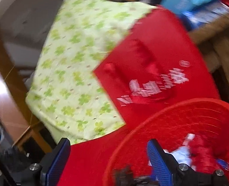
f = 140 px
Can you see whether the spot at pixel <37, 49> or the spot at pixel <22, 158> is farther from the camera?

the spot at pixel <37, 49>

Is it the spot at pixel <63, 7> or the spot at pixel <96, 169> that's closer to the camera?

the spot at pixel <96, 169>

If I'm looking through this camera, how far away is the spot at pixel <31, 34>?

approx. 262.1 cm

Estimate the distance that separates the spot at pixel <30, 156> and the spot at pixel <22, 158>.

approx. 10.6 cm

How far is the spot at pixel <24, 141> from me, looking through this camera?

approx. 111.3 cm

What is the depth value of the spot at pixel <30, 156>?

approx. 105.9 cm

